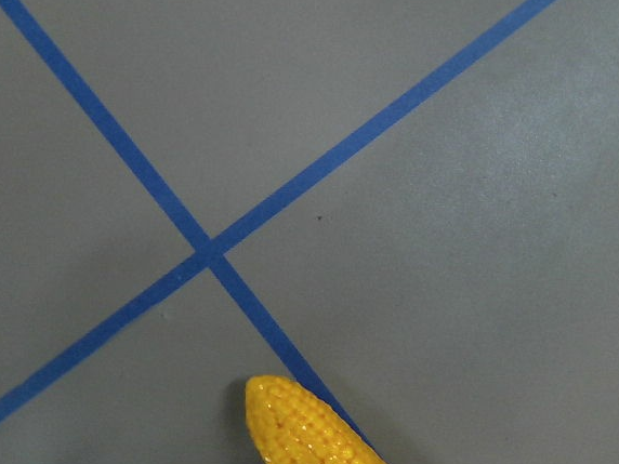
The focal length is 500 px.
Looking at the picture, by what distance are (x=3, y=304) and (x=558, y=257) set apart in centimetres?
29.4

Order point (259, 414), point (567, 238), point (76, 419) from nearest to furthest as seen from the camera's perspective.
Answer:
point (259, 414)
point (76, 419)
point (567, 238)

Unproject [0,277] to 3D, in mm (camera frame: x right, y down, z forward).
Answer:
(-158, 23, 254)

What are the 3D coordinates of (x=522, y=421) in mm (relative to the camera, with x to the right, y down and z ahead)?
(114, 102, 270)

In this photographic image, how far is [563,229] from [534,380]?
0.08 metres

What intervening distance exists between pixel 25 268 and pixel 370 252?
179mm

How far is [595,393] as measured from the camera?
0.895ft

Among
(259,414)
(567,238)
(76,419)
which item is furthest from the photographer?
(567,238)

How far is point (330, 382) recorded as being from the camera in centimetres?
26.4

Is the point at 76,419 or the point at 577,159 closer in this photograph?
the point at 76,419

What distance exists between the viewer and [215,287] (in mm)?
261

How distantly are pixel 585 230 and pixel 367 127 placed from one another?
13.4 cm

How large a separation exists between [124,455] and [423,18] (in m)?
0.28

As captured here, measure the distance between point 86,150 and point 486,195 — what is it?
0.21 metres

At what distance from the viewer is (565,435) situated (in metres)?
0.27

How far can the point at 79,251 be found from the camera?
25.7cm

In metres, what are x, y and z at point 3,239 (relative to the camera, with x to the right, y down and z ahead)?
(-0.157, 0.004, 0.255)

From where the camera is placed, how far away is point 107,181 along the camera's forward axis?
260mm

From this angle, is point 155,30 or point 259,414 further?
point 155,30

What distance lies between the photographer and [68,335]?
25.5cm

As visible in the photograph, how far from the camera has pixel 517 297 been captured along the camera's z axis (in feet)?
0.89

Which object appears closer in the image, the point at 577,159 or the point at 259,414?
the point at 259,414

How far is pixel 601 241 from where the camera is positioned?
0.906 feet
